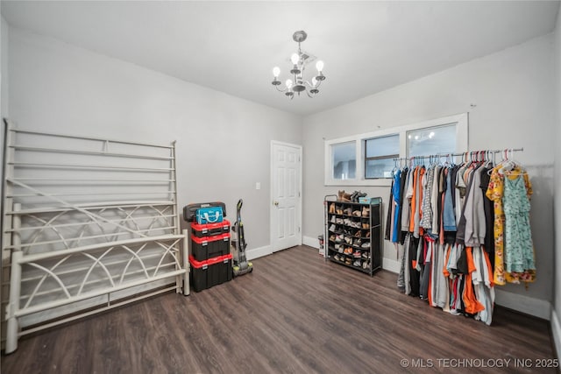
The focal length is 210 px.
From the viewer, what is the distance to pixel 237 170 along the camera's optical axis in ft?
11.4

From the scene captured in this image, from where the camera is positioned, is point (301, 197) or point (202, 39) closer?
point (202, 39)

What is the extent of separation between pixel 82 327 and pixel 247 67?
10.4 feet

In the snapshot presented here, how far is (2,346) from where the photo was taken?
166cm

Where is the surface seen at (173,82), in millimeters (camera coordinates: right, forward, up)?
(-1444, 2814, 1402)

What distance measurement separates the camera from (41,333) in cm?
185

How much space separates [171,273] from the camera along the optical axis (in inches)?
90.4

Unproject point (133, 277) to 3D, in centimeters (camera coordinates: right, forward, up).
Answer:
(-173, 247, -106)

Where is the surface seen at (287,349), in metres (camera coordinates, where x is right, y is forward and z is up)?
(0.05, 1.65, -1.29)

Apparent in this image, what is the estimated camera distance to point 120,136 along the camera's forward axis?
2430 mm

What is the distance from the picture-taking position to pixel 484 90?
2352 mm

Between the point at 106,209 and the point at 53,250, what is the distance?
55 cm

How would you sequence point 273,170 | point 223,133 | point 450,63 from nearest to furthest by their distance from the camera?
1. point 450,63
2. point 223,133
3. point 273,170

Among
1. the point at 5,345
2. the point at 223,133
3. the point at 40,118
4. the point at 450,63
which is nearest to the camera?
the point at 5,345

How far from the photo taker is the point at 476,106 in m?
2.40

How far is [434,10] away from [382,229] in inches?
104

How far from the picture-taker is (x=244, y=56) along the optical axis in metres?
2.36

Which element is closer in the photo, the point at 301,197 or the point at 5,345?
the point at 5,345

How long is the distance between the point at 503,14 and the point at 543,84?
86 centimetres

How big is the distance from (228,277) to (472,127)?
3.50 metres

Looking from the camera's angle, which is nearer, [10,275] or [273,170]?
[10,275]

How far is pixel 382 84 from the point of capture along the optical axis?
3.01 metres

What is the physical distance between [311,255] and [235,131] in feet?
8.35
